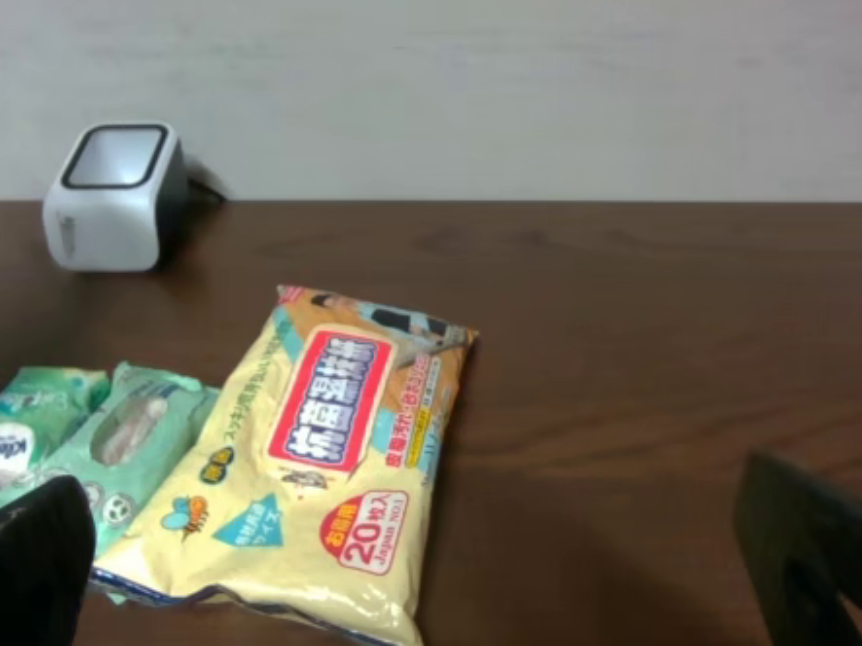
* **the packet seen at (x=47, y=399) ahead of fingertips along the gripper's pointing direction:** 8 inches
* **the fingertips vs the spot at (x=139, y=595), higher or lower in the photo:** higher
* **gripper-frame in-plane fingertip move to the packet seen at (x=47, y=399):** 7 inches left and 4 inches down
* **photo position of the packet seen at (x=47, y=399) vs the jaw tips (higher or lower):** higher
